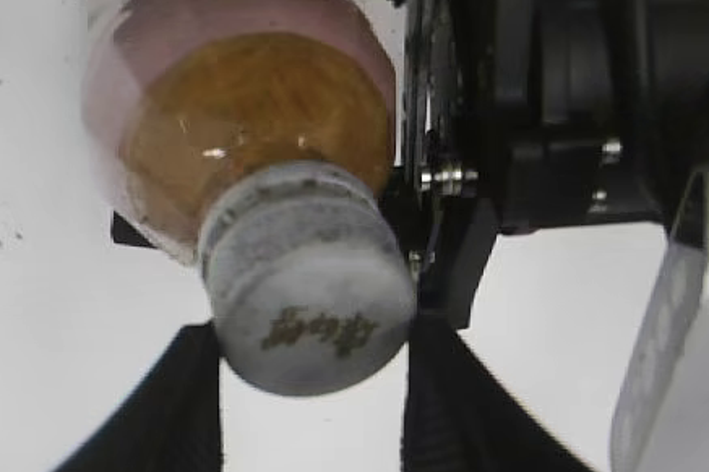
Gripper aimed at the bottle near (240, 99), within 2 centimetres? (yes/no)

No

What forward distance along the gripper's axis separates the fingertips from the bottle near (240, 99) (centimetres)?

About 3.3 centimetres

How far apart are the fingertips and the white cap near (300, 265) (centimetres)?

About 2.2 centimetres

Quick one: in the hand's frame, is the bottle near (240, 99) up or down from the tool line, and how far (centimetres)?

3.6 centimetres up

